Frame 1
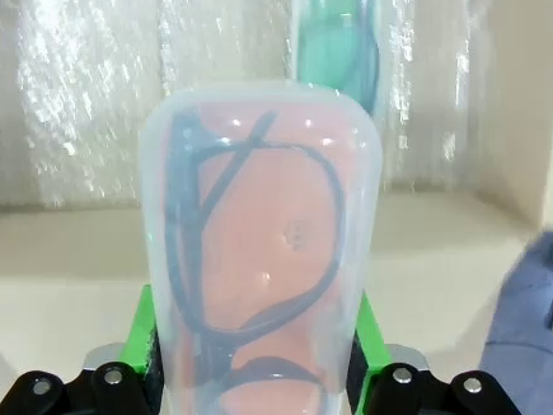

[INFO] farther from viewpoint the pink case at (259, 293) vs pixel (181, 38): Pixel (181, 38)
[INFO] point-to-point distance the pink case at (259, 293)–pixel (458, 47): 239 mm
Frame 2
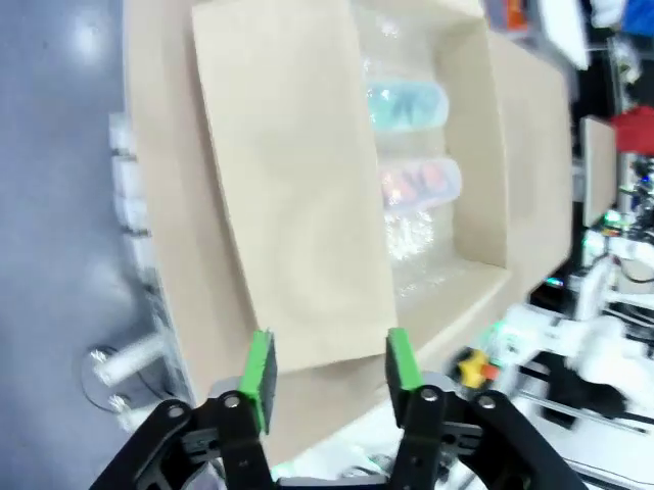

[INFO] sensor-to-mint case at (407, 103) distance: 408 mm
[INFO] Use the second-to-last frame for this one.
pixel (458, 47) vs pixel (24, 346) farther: Pixel (458, 47)
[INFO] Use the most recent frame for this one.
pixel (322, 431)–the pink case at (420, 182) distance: 348 mm
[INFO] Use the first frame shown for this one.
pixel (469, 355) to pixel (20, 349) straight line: 330 mm
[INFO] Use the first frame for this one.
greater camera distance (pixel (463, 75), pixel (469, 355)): Pixel (469, 355)
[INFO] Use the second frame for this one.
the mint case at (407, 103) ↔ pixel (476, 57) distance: 143 mm
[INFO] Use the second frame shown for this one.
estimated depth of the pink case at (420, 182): 451 mm
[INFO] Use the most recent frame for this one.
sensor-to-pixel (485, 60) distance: 421 mm
